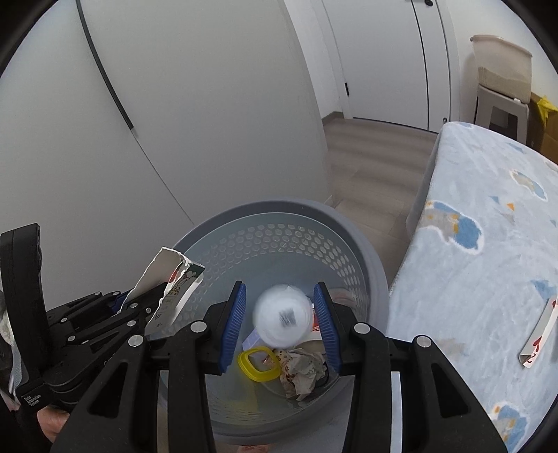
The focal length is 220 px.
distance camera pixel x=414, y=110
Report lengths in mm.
1041 millimetres.
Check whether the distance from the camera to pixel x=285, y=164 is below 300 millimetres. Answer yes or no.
No.
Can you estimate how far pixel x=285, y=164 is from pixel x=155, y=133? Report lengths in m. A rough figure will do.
0.38 metres.
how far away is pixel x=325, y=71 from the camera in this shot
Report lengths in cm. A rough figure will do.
122 centimetres.
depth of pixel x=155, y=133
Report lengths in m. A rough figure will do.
0.33 metres.
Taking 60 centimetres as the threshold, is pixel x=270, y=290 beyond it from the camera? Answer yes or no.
No.
